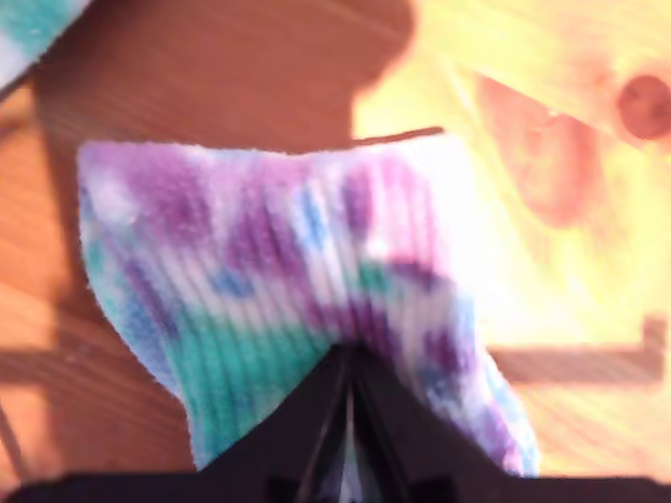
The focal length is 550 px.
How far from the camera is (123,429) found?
14.2 cm

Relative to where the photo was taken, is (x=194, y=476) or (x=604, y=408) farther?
(x=604, y=408)

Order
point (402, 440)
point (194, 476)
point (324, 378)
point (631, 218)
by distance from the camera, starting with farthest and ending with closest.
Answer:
point (631, 218) > point (324, 378) > point (402, 440) > point (194, 476)

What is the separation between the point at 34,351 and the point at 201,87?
0.077m

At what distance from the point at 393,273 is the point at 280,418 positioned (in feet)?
0.125

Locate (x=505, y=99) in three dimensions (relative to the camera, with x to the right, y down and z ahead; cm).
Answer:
(3.9, -3.5, 12.7)

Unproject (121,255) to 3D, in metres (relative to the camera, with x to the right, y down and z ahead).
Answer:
(-0.045, 0.001, 0.118)

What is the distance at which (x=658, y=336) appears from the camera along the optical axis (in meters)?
0.137

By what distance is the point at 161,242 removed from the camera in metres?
0.117

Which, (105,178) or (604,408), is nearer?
(105,178)

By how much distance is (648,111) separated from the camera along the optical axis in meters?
0.127

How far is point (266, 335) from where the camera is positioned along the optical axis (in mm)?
123

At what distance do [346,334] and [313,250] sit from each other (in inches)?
0.81

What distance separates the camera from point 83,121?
129 millimetres

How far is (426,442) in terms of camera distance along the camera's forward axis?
0.087 meters

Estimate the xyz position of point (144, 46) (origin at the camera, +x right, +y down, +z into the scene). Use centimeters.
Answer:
(-4.3, -4.6, 12.6)

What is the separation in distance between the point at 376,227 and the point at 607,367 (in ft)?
0.236

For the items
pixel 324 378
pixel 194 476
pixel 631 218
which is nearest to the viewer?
pixel 194 476

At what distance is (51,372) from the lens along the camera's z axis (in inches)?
5.51

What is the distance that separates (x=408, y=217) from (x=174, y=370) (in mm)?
63

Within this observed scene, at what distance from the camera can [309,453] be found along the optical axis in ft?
0.275

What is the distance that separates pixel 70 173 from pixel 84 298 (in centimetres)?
3.0
